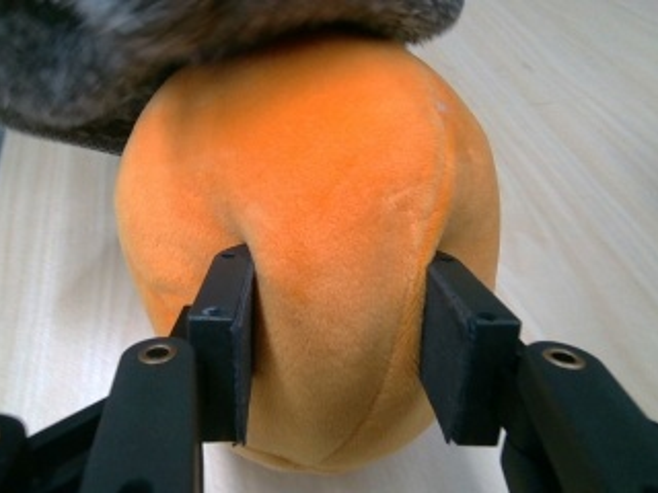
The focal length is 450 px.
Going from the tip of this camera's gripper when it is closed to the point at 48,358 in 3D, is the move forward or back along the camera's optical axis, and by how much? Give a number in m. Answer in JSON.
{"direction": "forward", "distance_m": 0.046}

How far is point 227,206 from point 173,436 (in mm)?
53

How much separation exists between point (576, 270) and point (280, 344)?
18.1 cm

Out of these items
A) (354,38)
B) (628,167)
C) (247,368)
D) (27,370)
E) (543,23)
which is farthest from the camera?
(543,23)

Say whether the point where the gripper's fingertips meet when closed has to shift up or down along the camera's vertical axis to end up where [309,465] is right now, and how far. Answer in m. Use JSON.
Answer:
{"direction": "down", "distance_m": 0.041}

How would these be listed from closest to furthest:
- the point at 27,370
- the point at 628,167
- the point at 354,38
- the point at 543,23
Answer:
the point at 354,38 < the point at 27,370 < the point at 628,167 < the point at 543,23

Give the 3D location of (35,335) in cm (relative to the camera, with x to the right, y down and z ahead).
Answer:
(-11.4, 3.5, 16.4)

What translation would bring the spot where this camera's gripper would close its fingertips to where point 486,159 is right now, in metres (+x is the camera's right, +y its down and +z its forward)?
(0.040, -0.028, 0.002)

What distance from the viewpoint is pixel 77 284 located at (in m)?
0.18

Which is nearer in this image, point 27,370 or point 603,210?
point 27,370

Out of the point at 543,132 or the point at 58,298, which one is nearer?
the point at 58,298

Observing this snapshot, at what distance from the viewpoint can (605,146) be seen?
283 mm

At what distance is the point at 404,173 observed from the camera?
8.8 centimetres

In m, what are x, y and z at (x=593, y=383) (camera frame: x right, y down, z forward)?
(0.036, 0.019, 0.065)

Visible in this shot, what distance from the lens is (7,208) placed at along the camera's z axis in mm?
199

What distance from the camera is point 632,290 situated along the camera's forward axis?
215 millimetres

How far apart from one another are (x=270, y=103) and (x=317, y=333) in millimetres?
50

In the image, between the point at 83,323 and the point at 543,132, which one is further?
the point at 543,132

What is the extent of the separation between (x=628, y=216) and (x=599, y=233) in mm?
24

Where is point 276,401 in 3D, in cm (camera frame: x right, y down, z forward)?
(-1.1, 3.1, 8.9)

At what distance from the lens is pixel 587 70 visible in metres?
0.34

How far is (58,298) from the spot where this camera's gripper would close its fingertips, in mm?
127

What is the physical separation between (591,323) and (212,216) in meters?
0.18

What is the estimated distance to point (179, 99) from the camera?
110 millimetres

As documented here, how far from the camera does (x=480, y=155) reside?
11.0 cm

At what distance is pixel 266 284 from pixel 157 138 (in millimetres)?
53

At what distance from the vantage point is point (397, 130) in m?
0.09
